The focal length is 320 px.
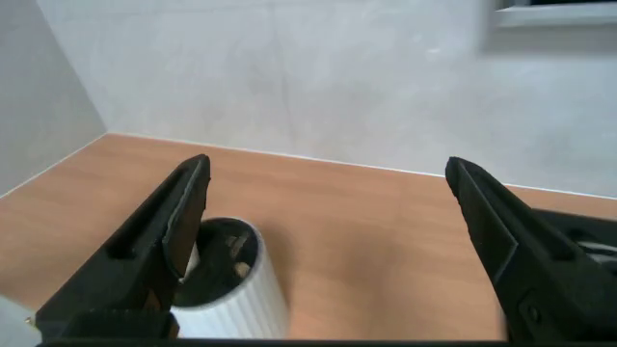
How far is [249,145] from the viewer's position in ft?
3.352

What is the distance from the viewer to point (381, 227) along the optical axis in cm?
70.3

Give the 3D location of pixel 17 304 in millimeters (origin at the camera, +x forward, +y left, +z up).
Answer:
(666, 599, -277)

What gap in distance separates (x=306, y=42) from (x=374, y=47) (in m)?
0.161

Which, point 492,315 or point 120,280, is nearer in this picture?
point 120,280

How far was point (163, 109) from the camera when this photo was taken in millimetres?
1059

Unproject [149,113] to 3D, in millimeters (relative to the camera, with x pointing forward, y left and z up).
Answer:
(1094, 533, 201)

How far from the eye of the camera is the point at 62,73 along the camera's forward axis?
3.491 ft

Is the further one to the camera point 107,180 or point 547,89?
point 107,180

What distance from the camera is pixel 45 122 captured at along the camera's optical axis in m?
1.045

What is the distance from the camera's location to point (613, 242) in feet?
1.915

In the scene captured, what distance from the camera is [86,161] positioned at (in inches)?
43.79

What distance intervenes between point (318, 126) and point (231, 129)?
29.5 cm

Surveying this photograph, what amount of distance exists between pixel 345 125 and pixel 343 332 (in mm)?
508

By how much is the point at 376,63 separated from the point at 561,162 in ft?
1.574

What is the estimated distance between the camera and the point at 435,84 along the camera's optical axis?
70.1cm

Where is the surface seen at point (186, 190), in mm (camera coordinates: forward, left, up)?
(97, 36, -6)

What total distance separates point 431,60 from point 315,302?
0.546 metres

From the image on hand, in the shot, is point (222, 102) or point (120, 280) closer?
point (120, 280)

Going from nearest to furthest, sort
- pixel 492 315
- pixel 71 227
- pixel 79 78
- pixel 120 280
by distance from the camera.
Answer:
pixel 120 280 < pixel 492 315 < pixel 71 227 < pixel 79 78

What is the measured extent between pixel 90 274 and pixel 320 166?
840 millimetres

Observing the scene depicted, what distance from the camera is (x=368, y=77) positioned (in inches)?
29.29

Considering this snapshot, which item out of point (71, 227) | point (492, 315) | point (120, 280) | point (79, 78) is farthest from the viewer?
point (79, 78)
